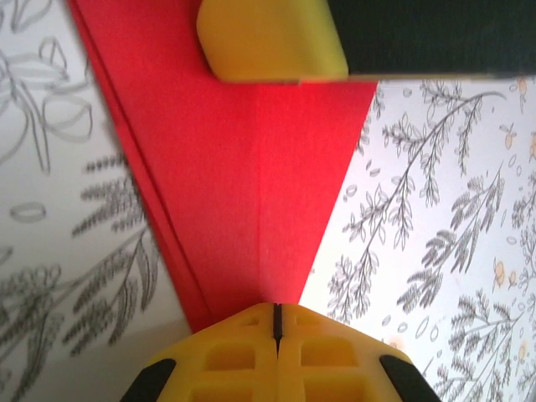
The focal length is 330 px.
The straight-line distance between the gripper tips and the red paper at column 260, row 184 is 4 cm.
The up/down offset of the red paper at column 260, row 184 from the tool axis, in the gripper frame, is 4 cm up.
